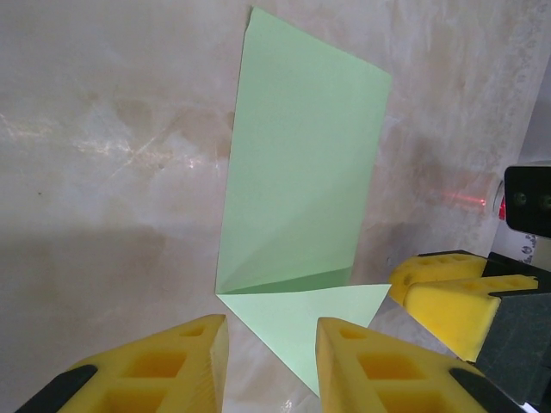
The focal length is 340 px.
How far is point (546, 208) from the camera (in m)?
0.192
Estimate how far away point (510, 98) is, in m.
0.403
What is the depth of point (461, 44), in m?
0.243
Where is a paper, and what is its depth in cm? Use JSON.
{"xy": [301, 155], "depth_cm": 14.2}
